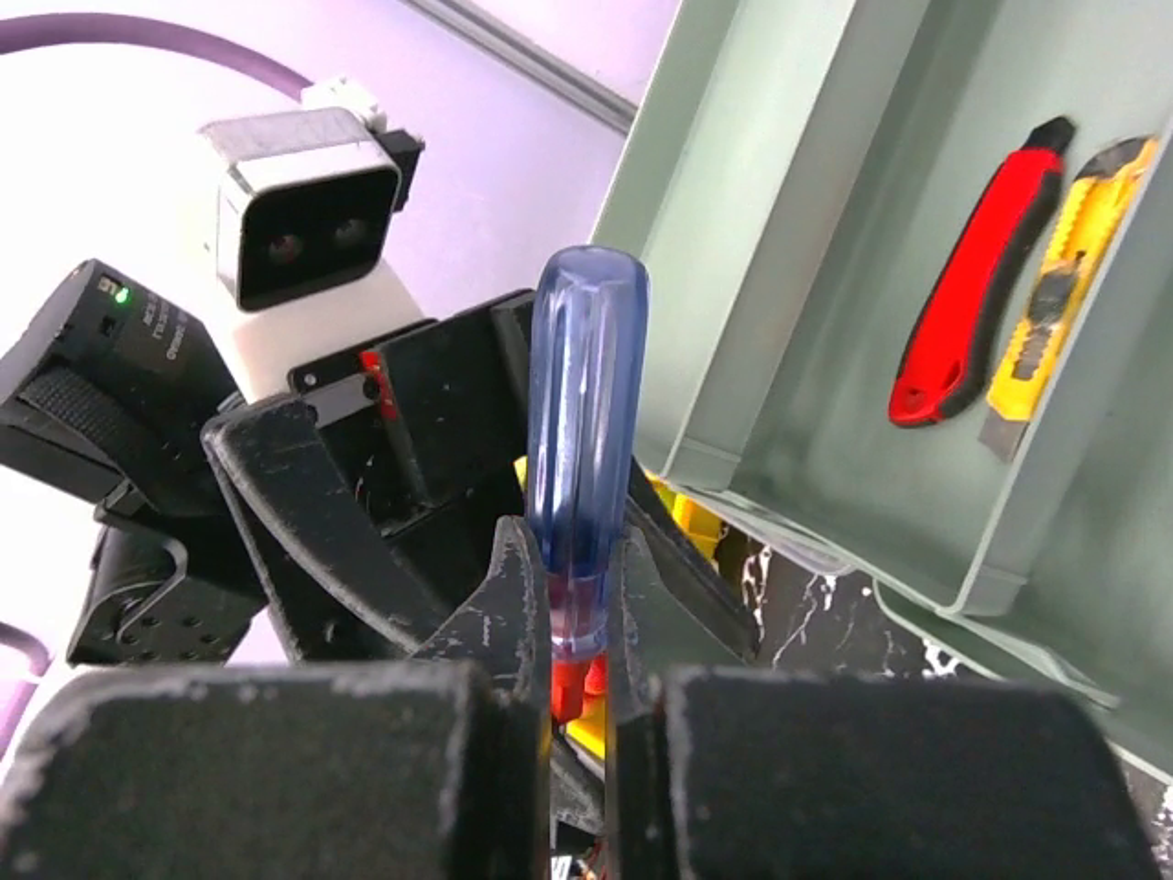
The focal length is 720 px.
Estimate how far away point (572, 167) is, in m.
0.916
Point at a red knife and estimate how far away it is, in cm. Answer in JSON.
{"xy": [972, 275], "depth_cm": 33.8}
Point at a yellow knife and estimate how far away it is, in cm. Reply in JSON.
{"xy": [1060, 248], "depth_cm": 31.7}
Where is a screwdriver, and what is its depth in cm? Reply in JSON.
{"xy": [587, 422], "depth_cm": 11.9}
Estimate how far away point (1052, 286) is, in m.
0.315
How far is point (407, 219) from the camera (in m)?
0.817
